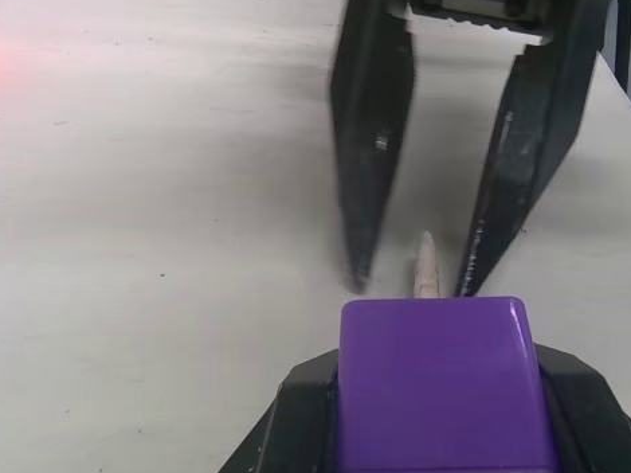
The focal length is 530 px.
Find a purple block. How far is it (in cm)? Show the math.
Pixel: (442, 403)
Opposite edges: (338, 421), (548, 417)
Size in the image = √((548 - 338)² + (421 - 417)²) = 210 px
Actual size ≈ 2.9 cm
Distance = focal length × actual size / size in the image = 530 × 2.9 / 210 = 7.3 cm
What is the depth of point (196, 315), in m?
0.118
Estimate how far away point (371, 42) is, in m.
0.112
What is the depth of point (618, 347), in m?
0.120
